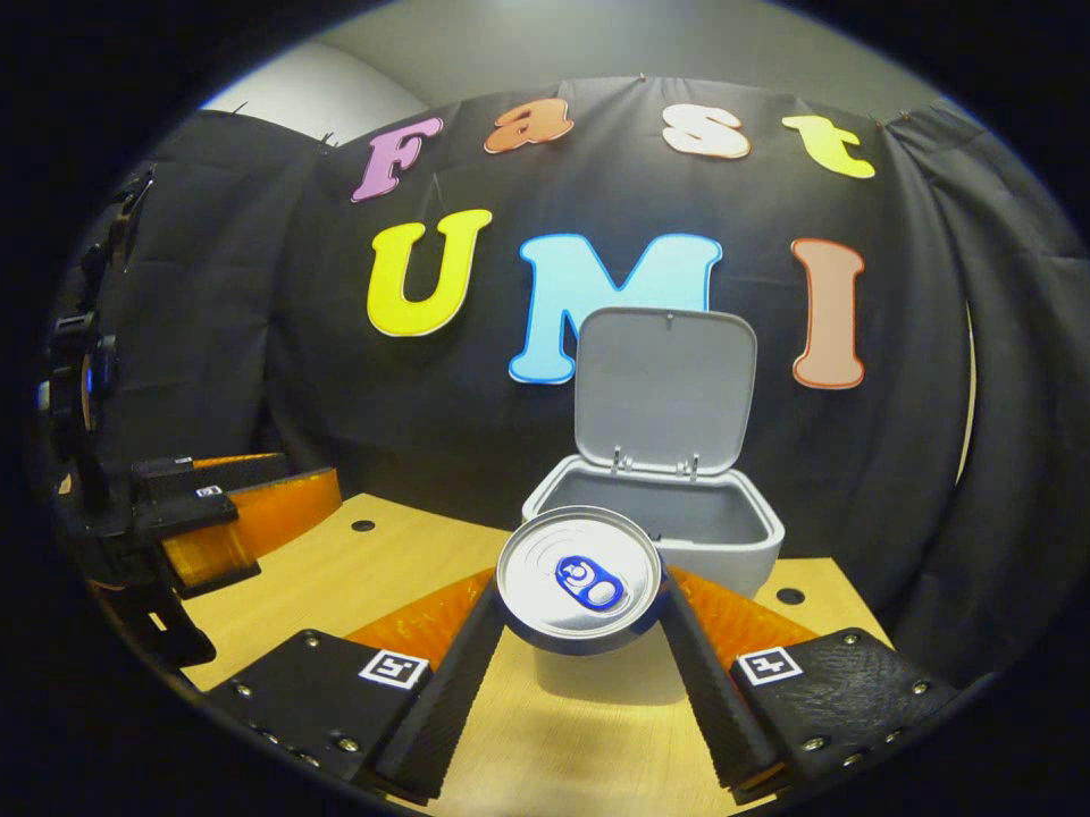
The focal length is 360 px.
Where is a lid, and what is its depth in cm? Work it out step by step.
Location: (663, 359)
Opposite edges: (575, 384), (751, 397)
Apparent size = sqrt((751 - 575)^2 + (397 - 384)^2) = 176 px
Physical size ≈ 19.2 cm
Distance from the camera = focal length * physical size / apparent size = 360 * 19.2 / 176 = 39.3 cm
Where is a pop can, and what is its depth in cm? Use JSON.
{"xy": [578, 569], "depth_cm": 12.3}
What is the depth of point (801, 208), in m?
0.47
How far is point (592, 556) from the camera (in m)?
0.13
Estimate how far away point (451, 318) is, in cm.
63.0
